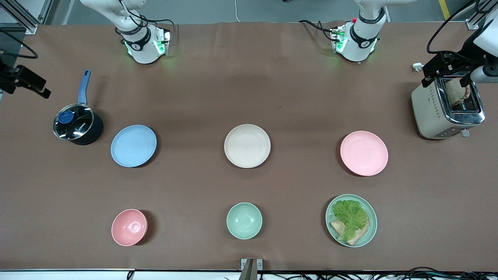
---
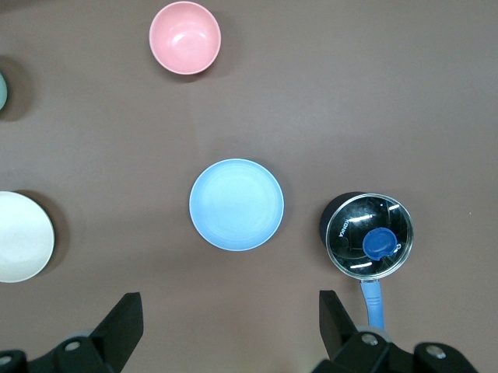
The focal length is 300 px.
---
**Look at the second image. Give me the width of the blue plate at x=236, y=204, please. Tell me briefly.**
0.204 m, roughly.

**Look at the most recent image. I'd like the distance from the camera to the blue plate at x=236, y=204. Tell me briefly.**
Estimated at 0.653 m.

